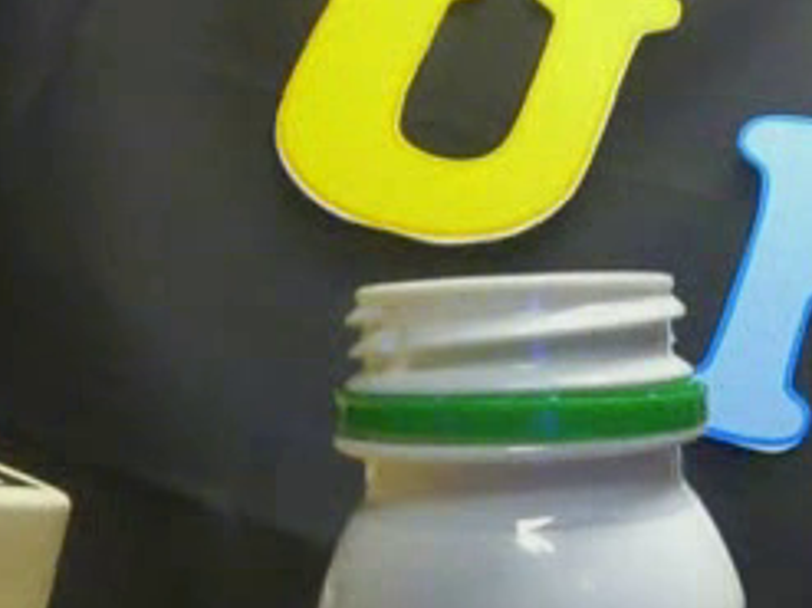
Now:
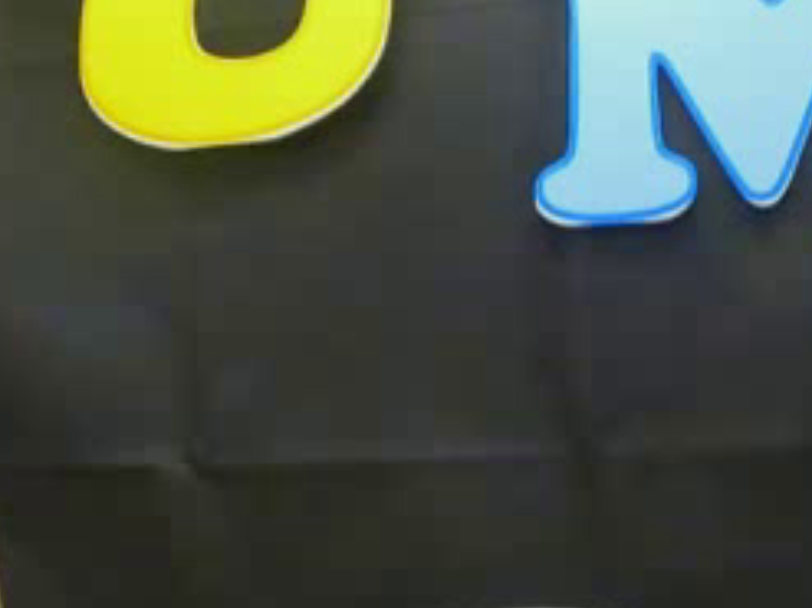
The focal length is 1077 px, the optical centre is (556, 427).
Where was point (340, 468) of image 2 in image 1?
hidden
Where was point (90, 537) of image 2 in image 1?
[131, 548]
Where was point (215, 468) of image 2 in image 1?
[265, 528]
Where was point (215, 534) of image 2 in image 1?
[239, 587]
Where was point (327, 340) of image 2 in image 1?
hidden
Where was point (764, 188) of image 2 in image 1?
out of view
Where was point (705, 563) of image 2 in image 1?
out of view
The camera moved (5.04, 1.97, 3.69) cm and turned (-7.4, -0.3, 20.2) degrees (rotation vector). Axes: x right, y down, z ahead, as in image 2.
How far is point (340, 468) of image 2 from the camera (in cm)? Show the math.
Same point in image 1: hidden, so can't triangulate
Estimated depth ≈ 64.6 cm
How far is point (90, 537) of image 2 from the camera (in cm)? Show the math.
Same point in image 1: (131, 548)
Lens distortion: too large to triangulate
Estimated depth ≈ 67.5 cm
